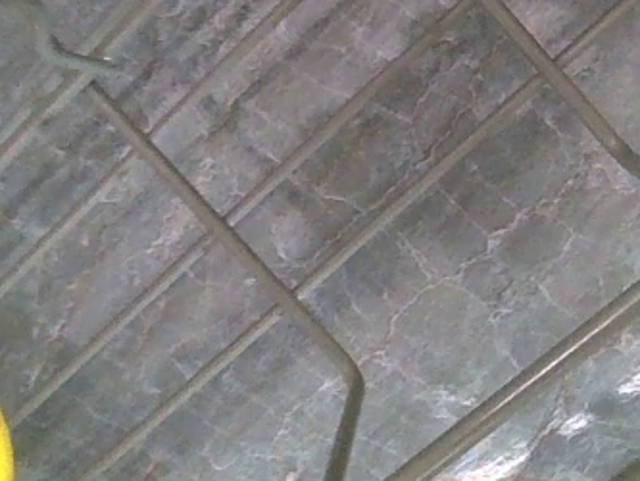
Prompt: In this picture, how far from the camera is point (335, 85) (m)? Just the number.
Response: 0.216

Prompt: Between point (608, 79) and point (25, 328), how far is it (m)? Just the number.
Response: 0.196

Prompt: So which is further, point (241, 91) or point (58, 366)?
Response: point (58, 366)

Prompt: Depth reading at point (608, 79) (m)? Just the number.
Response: 0.202

